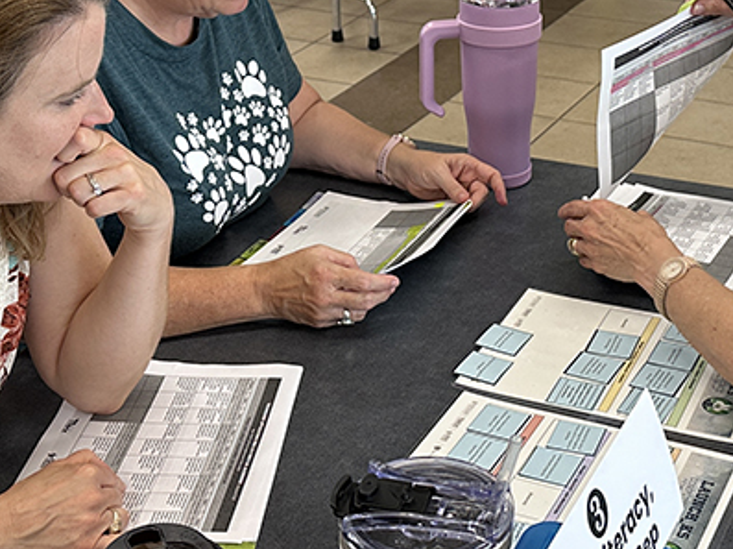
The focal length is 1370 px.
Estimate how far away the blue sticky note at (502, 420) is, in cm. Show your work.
Opposite edges: (468, 429), (529, 415)
Physical span ≈ 6.3 cm
Apparent span = √((529 − 468)² + (429 − 415)²) = 63 px
Depth = focal length × physical span ÷ apparent span = 1370 × 6.3 ÷ 63 = 137.0 cm
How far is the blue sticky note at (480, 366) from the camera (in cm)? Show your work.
Opposite edges: (455, 375), (512, 362)
Physical span ≈ 6.4 cm
Apparent span = √((512 − 455)² + (375 − 362)²) = 58 px
Depth = focal length × physical span ÷ apparent span = 1370 × 6.4 ÷ 58 = 151.2 cm
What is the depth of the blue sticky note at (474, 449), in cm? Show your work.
Opposite edges: (457, 441), (502, 458)
Physical span ≈ 4.7 cm
Apparent span = √((502 − 457)² + (458 − 441)²) = 48 px
Depth = focal length × physical span ÷ apparent span = 1370 × 4.7 ÷ 48 = 134.1 cm
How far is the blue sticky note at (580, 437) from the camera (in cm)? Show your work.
Opposite edges: (552, 432), (603, 442)
Physical span ≈ 5.1 cm
Apparent span = √((603 − 552)² + (442 − 432)²) = 52 px
Depth = focal length × physical span ÷ apparent span = 1370 × 5.1 ÷ 52 = 134.4 cm
